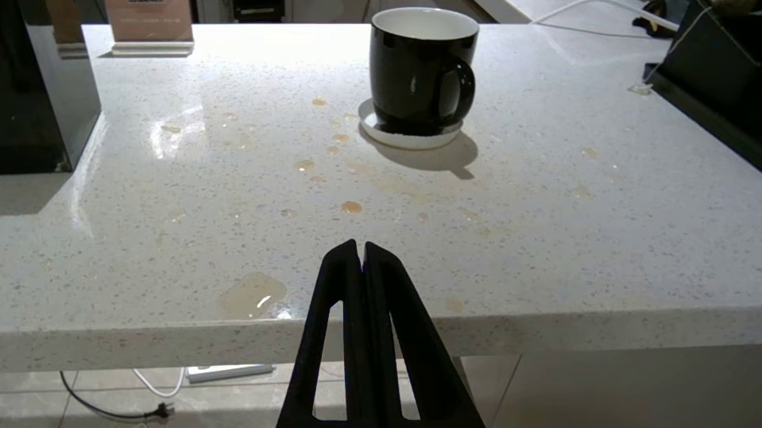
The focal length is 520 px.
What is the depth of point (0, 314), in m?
0.32
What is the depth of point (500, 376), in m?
1.02
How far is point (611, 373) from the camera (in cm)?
69.5
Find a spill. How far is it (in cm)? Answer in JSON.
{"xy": [257, 293], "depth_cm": 33.5}
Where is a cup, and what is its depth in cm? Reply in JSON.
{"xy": [423, 36], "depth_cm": 44.9}
